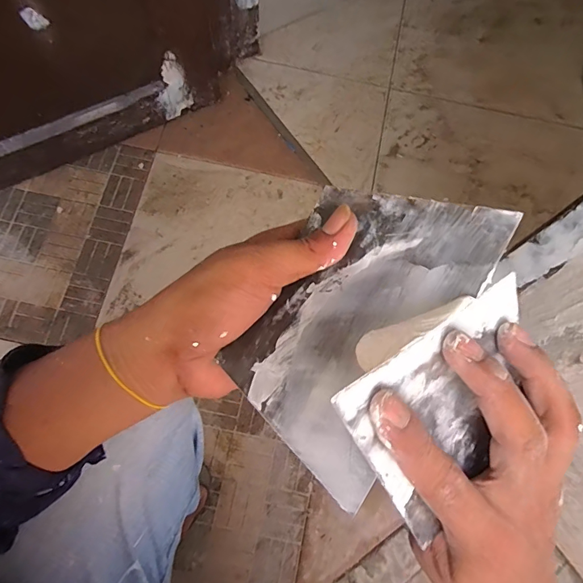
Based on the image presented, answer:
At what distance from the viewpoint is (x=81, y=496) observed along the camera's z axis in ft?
1.024

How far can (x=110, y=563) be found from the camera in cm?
32.6

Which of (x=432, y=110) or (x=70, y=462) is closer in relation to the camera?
(x=70, y=462)

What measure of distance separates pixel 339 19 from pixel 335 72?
14.2 cm

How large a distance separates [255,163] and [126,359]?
649mm

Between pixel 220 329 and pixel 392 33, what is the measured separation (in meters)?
0.907

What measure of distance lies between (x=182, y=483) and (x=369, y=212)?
0.269 metres

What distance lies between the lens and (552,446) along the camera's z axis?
0.632ft

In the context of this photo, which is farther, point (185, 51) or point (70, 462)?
point (185, 51)

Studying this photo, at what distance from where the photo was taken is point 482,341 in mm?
198

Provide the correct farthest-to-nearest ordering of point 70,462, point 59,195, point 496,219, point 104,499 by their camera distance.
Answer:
point 59,195, point 104,499, point 70,462, point 496,219

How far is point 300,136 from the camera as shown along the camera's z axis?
31.76 inches

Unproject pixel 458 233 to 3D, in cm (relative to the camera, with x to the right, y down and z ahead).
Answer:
(8.1, -2.8, 20.8)

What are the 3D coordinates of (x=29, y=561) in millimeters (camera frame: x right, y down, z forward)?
(-192, 198, 316)

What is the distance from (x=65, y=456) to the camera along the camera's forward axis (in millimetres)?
271

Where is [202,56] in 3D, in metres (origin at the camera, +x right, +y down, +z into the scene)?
(-0.151, -0.396, 0.726)

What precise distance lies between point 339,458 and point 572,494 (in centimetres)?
51.2

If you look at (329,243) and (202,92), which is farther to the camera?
(202,92)

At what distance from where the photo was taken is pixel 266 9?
0.827 m

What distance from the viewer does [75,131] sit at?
0.740m

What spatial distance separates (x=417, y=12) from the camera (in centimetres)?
90.4

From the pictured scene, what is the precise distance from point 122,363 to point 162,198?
61.0 centimetres

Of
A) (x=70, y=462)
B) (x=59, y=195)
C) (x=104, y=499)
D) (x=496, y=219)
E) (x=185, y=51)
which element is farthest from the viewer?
(x=59, y=195)
